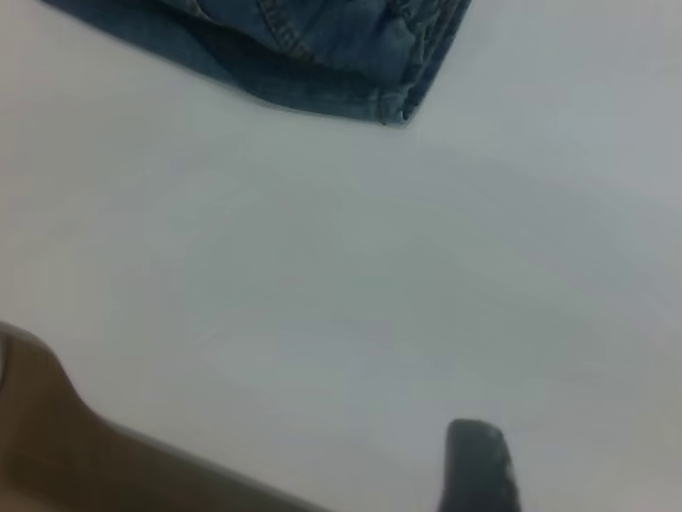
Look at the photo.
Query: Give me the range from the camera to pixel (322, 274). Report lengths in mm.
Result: 446 millimetres
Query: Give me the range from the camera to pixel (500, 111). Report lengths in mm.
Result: 494 millimetres
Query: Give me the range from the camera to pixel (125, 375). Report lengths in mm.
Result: 425 millimetres
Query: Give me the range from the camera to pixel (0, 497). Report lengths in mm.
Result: 1281 millimetres
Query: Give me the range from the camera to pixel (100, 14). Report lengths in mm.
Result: 523 millimetres
